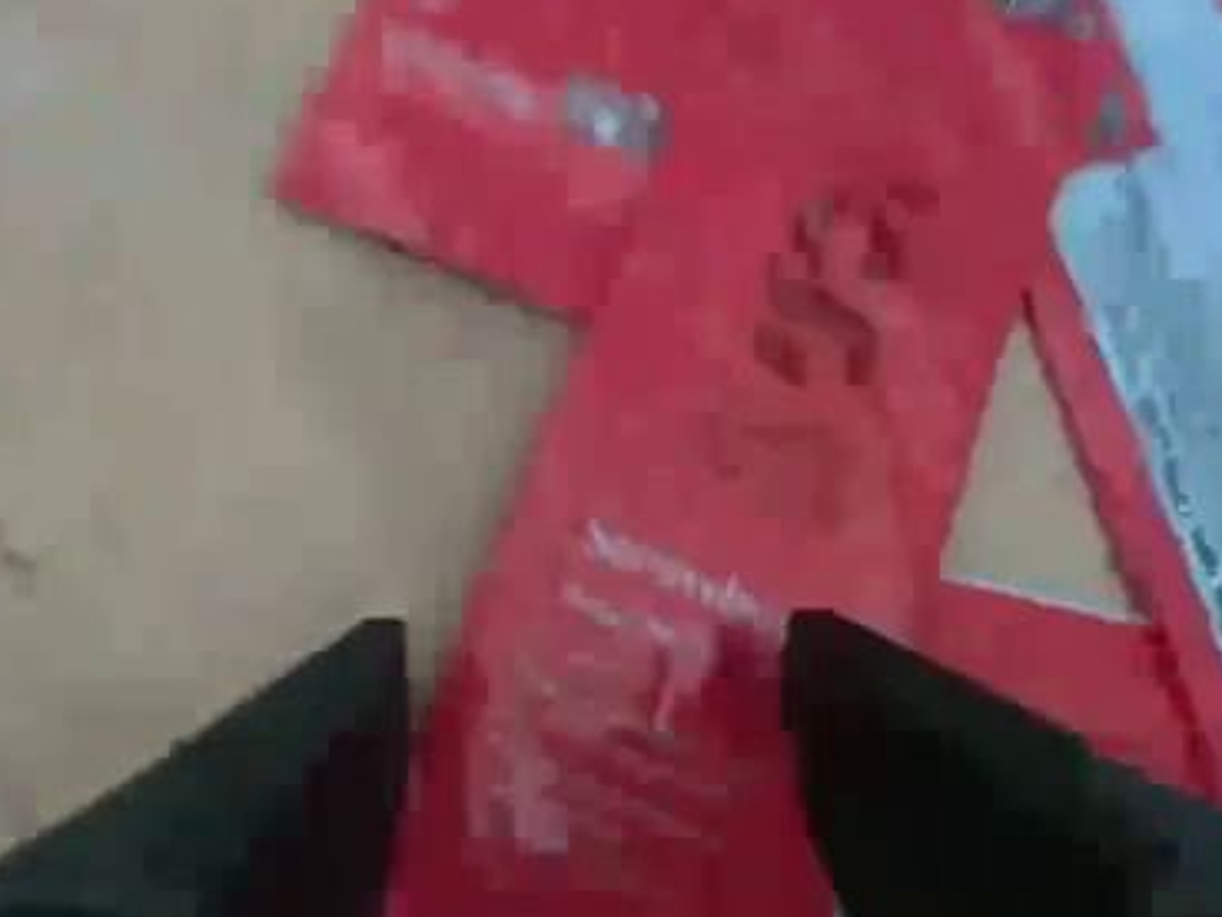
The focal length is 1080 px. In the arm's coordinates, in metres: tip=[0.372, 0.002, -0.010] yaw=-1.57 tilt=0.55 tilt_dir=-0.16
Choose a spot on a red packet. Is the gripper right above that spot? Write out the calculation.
Red packet: at (732, 450)
Going straight down, the gripper lands at: (619, 665)
Error right in the picture ~ 0.012 m
Error up in the picture ~ 0.023 m
Picture right, in the arm's axes = (cos(yaw), sin(yaw)) = (cos(-1.57), sin(-1.57)) = (0.001, -1.000)
Picture up, in the arm's axes = (-sin(yaw), cos(yaw)) = (1.000, 0.001)
Move = error right * picture right + error up * picture up = 0.012 * (0.001, -1.000) + 0.023 * (1.000, 0.001) = (0.023, -0.012) m
Target = tip + move = (0.372, 0.002) + (0.023, -0.012) = (0.395, -0.010) m
Length of the move = sqrt(0.023**2 + (-0.012)**2) = 0.026 m
Lined up (within 0.02 m)? 0.026 >= 0.02, so no
